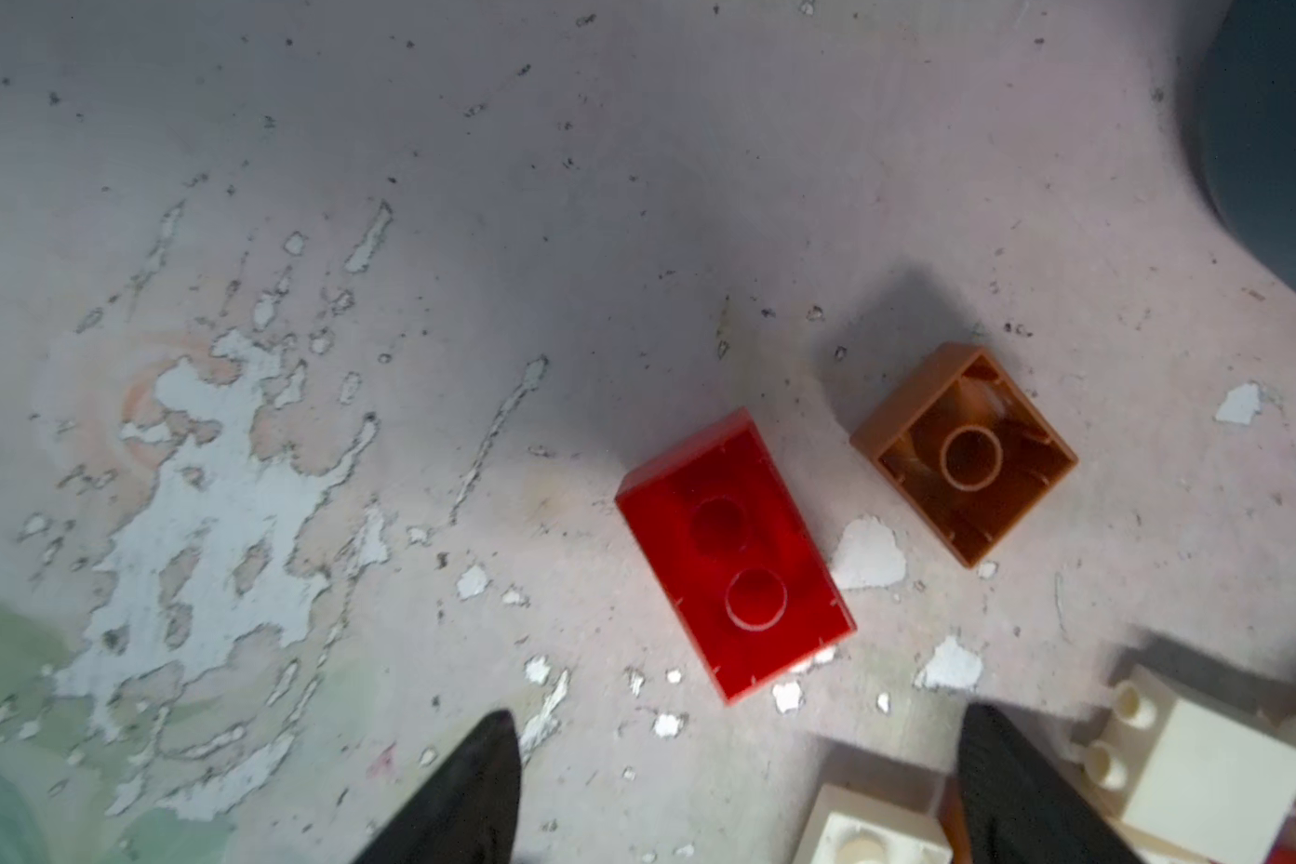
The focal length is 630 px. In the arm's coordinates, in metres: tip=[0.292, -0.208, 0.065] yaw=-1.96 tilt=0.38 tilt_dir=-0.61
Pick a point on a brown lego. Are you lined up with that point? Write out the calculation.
Brown lego: at (964, 454)
Going straight down, the gripper lands at: (718, 612)
Gap right in the picture ~ 0.054 m
Gap up in the picture ~ 0.029 m
Picture right, in the arm's axes = (cos(yaw), sin(yaw)) = (cos(-1.96), sin(-1.96)) = (-0.379, -0.925)
Picture up, in the arm's axes = (-sin(yaw), cos(yaw)) = (0.925, -0.379)
Move = gap right * picture right + gap up * picture up = 0.054 * (-0.379, -0.925) + 0.029 * (0.925, -0.379) = (0.006, -0.061) m
Goal = tip + move = (0.292, -0.208) + (0.006, -0.061) = (0.298, -0.269) m
Length of the move = sqrt(0.006**2 + (-0.061)**2) = 0.061 m
Lined up (within 0.02 m)? 0.061 >= 0.02, so no
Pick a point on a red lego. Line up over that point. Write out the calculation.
Red lego: at (734, 551)
Going straight down, the gripper lands at: (718, 612)
Gap right in the picture ~ 0.003 m
Gap up in the picture ~ 0.012 m
Picture right, in the arm's axes = (cos(yaw), sin(yaw)) = (cos(-1.96), sin(-1.96)) = (-0.379, -0.925)
Picture up, in the arm's axes = (-sin(yaw), cos(yaw)) = (0.925, -0.379)
Move = gap right * picture right + gap up * picture up = 0.003 * (-0.379, -0.925) + 0.012 * (0.925, -0.379) = (0.010, -0.007) m
Goal = tip + move = (0.292, -0.208) + (0.010, -0.007) = (0.302, -0.215) m
Length of the move = sqrt(0.010**2 + (-0.007)**2) = 0.012 m
Lined up before moving (within 0.02 m)? 0.012 < 0.02, so yes
